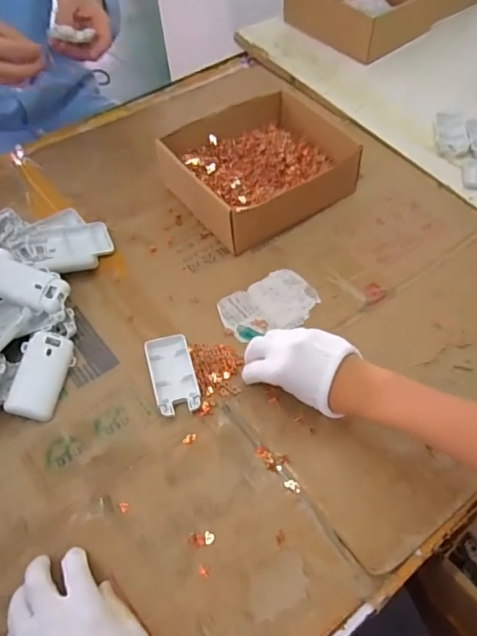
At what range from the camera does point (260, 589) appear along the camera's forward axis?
397mm

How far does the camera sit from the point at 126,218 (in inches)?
26.84

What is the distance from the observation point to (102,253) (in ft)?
2.067

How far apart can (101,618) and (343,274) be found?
0.450m

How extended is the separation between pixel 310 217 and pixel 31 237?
34.5 centimetres

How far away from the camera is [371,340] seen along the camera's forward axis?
54.9 cm

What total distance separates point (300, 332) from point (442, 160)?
419 millimetres

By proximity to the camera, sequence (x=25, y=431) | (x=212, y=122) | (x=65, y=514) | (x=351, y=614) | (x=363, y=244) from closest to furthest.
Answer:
(x=351, y=614)
(x=65, y=514)
(x=25, y=431)
(x=363, y=244)
(x=212, y=122)

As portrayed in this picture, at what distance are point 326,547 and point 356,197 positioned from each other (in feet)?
1.513

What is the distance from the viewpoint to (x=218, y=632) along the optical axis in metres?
0.379

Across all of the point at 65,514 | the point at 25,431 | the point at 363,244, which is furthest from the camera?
the point at 363,244

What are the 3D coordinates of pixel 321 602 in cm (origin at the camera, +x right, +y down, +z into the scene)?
(7.2, 25.0, 38.7)

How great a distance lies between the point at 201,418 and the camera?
494mm

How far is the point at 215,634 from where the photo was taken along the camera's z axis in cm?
37.8

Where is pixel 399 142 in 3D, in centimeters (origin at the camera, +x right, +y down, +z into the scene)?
(24.2, -25.6, 75.1)

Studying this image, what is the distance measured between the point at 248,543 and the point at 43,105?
2.784ft

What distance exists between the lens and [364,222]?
652mm

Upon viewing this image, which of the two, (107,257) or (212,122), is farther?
(212,122)

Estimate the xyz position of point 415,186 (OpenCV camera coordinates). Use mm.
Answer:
(248, -179, 689)

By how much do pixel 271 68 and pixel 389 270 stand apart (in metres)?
0.470

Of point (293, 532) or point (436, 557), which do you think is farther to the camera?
point (436, 557)

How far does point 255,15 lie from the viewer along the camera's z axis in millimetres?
1112

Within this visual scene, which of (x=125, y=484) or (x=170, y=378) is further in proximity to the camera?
(x=170, y=378)
